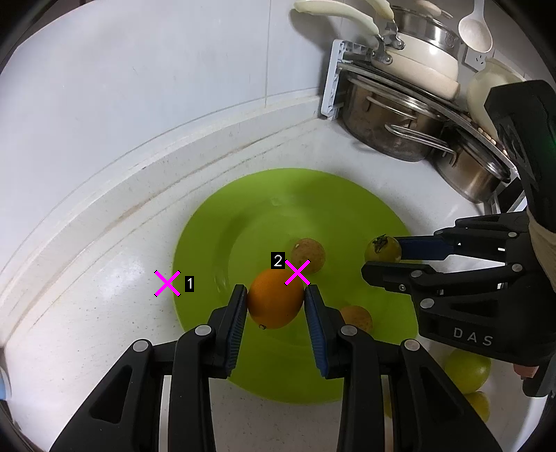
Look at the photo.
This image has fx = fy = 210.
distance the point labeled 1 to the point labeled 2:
114 mm
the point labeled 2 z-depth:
176 mm
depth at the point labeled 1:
167 mm
